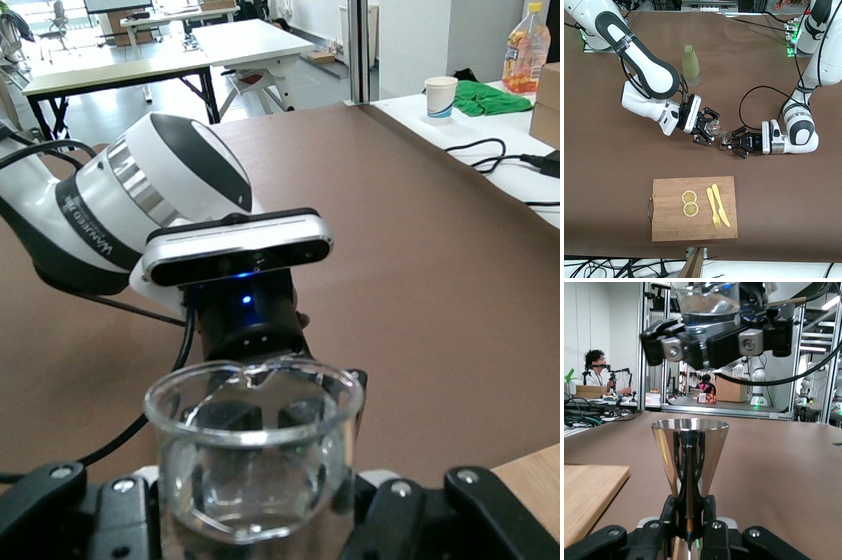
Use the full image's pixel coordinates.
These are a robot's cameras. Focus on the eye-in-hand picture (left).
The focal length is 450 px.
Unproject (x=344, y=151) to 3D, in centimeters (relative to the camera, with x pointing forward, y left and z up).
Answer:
(92.3, -13.4, 26.5)

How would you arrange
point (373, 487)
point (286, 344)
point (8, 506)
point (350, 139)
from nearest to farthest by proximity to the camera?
point (8, 506)
point (373, 487)
point (286, 344)
point (350, 139)

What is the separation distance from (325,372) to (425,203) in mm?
599

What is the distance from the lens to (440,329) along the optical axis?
0.471m

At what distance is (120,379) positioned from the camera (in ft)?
1.567

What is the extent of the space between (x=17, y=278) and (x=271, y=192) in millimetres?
418

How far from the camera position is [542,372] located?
406 millimetres

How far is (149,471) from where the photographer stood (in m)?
0.123

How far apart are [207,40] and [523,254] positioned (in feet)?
8.484

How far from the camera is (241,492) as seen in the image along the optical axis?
0.375 feet

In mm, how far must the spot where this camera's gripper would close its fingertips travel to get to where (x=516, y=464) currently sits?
249

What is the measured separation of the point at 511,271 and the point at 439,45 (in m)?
2.294

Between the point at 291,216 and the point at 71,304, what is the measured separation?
0.414 m

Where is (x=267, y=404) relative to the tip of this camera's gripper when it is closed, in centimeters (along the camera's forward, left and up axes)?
(-0.8, 0.3, 1.7)

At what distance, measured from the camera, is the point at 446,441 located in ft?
1.195

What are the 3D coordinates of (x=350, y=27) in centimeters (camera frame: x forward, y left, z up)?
(107.7, -17.1, 61.0)

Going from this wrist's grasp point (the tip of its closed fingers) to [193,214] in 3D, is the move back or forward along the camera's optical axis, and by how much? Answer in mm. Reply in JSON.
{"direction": "forward", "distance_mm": 203}

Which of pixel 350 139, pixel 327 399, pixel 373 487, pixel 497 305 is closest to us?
pixel 373 487

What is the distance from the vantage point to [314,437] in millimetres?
118

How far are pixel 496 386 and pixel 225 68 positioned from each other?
205.8 cm

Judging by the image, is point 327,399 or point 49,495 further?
point 327,399

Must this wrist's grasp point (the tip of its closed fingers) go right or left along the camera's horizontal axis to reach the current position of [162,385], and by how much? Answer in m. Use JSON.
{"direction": "left", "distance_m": 0.037}

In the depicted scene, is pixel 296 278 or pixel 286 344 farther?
pixel 296 278

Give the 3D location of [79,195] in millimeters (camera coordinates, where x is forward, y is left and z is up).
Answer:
(369, 160, 68)

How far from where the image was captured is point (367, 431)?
382 millimetres

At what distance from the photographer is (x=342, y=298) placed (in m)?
0.537

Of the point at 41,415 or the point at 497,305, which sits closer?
the point at 41,415
